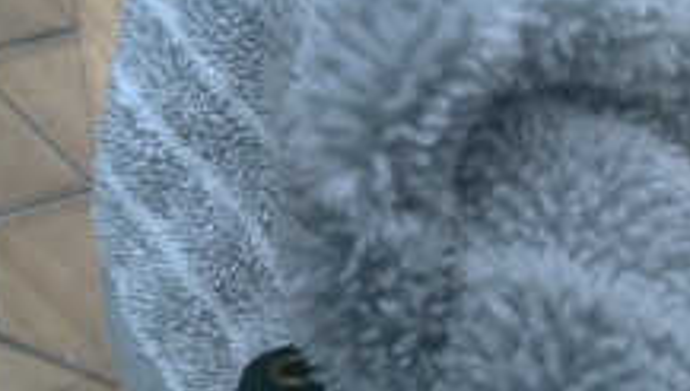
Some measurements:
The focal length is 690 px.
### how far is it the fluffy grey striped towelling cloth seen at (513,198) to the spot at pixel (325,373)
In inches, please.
1.1

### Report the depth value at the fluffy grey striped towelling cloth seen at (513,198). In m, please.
0.069

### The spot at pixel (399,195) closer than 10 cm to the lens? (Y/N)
Y.

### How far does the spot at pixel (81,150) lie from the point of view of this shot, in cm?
29.0

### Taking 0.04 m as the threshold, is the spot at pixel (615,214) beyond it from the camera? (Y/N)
Y.

